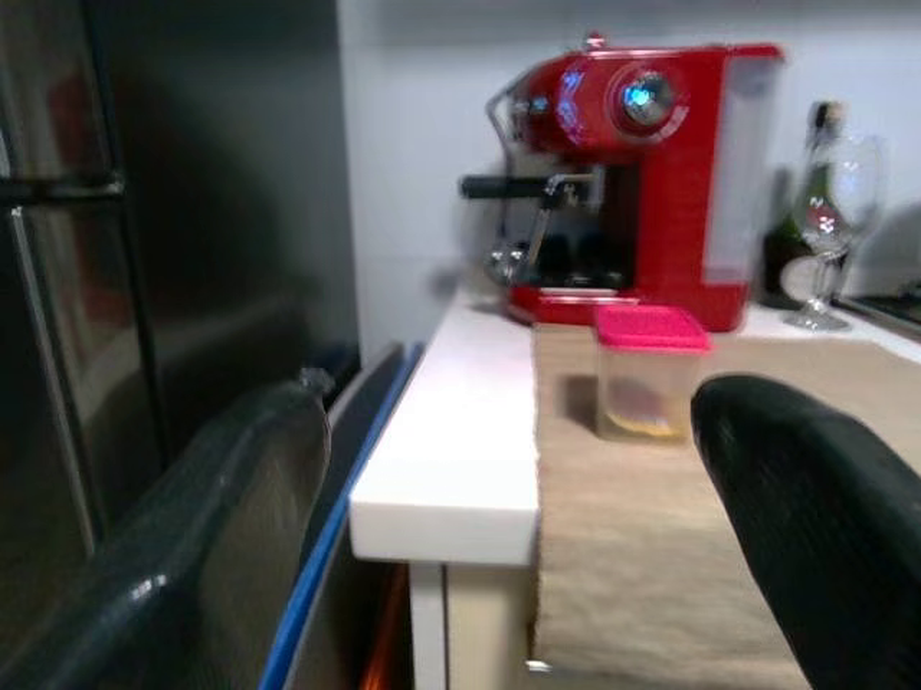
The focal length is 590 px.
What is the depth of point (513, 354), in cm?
52.8
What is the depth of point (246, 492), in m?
0.067
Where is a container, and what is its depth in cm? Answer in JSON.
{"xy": [648, 380], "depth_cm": 33.3}
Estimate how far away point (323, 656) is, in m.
0.346
